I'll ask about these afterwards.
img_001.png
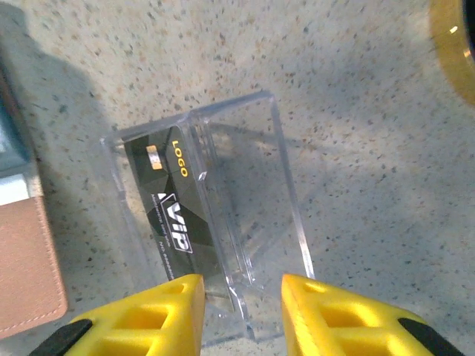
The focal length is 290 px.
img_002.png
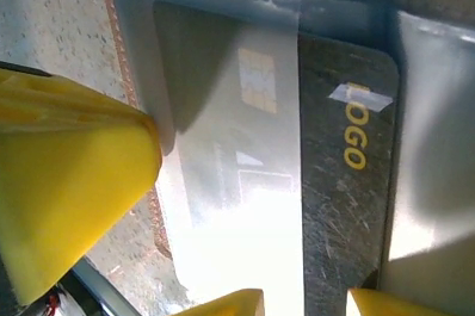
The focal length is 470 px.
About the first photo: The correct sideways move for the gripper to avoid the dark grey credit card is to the right.
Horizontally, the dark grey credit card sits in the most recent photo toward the right.
